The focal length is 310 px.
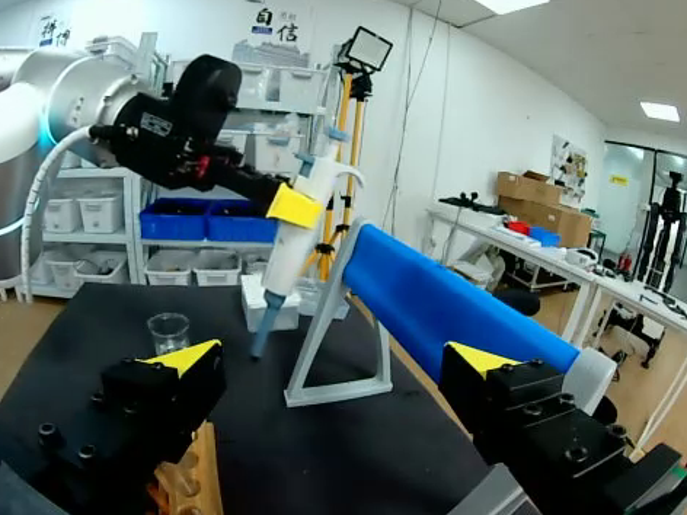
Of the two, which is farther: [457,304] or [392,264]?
[392,264]

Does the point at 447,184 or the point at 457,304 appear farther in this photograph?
the point at 447,184

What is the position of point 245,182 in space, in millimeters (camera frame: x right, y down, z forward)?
(-71, -54, 209)

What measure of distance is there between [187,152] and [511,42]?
3559mm

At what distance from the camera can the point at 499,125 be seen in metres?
2.829

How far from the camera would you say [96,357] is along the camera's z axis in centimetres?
37.9

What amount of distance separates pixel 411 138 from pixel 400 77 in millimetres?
563

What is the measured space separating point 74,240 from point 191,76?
2029mm

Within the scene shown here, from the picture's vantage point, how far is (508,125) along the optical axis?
287.1 centimetres

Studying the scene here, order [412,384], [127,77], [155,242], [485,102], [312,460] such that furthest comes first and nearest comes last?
1. [485,102]
2. [155,242]
3. [412,384]
4. [312,460]
5. [127,77]

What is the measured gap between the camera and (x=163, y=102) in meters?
0.187

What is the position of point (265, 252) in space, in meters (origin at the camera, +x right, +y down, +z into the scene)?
(-0.593, -0.036, 2.294)

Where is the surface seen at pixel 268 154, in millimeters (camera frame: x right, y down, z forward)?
(-427, -582, 1646)

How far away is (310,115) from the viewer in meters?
2.016

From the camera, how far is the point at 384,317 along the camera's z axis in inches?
10.21

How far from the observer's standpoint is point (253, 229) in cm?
175.0

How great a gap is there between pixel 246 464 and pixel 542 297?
327.3 cm

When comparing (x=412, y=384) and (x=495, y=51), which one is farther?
(x=495, y=51)

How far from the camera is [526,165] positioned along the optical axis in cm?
313.3

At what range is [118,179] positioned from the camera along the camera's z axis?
1.744 meters

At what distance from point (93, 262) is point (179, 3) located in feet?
6.743

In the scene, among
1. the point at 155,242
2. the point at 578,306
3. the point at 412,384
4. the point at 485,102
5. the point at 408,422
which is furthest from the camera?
the point at 485,102

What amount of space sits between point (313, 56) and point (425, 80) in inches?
41.92
